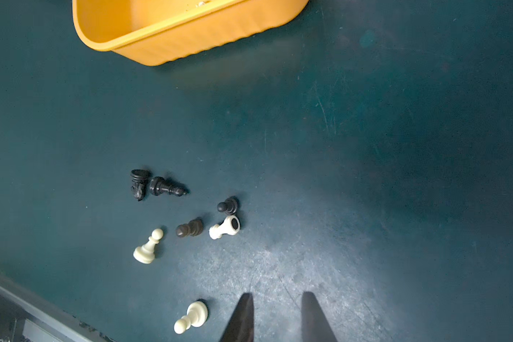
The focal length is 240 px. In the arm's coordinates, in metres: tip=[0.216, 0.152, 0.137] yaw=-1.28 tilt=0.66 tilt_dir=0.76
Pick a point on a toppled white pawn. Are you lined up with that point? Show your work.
Toppled white pawn: pixel (230, 227)
Where the gripper would land if it went straight down: (319, 249)
Offset right in the image ≈ -0.082 m
Offset up in the image ≈ 0.015 m
Image right, in the arm's axes = (cos(yaw), sin(yaw)) = (cos(-1.28), sin(-1.28)) = (0.287, -0.958)
Image up, in the arm's axes = (-sin(yaw), cos(yaw)) = (0.958, 0.287)
Move = offset right × image right + offset up × image up = -0.082 × (0.287, -0.958) + 0.015 × (0.958, 0.287) = (-0.009, 0.083) m
New position = tip + move = (0.216, 0.152) + (-0.009, 0.083) = (0.207, 0.235) m
Distance to move = √((-0.009)² + 0.083²) = 0.083 m
Lined up (within 0.02 m)? 0.083 ≥ 0.02, so no
